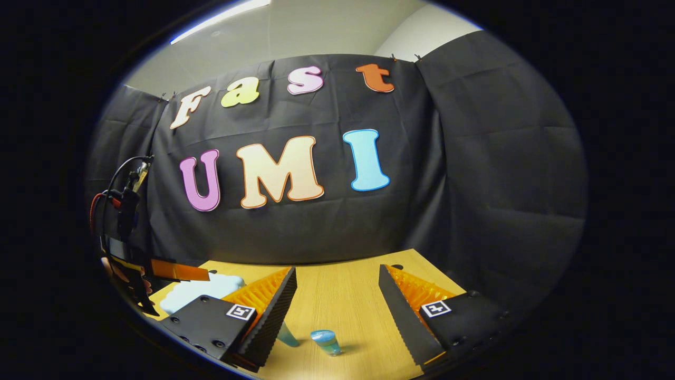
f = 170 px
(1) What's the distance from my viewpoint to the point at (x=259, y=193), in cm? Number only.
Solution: 66.8
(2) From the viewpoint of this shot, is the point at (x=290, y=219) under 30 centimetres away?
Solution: No
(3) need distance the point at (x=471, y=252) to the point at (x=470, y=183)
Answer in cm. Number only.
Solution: 38.7
